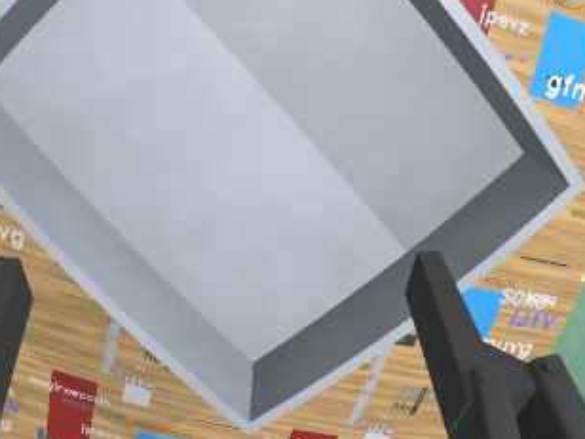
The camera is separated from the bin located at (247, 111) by 26.2 centimetres.
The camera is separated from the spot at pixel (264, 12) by 24.5 centimetres.
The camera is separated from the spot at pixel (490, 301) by 31.3 centimetres.
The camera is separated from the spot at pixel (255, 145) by 26.9 centimetres.
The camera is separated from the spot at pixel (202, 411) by 33.6 centimetres.
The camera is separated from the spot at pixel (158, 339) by 25.4 centimetres.
